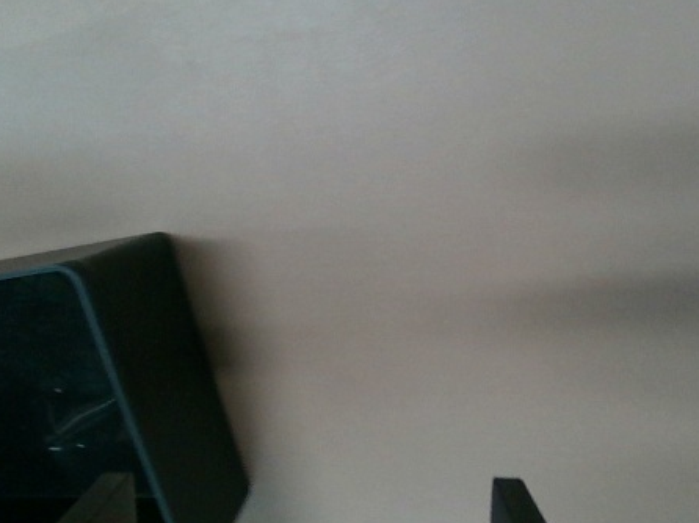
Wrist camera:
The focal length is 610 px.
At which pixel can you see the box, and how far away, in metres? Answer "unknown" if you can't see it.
column 154, row 365, 0.375 m
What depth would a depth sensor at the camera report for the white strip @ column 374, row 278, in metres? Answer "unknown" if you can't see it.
unknown
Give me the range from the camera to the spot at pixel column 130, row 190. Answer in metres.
approximately 0.425 m
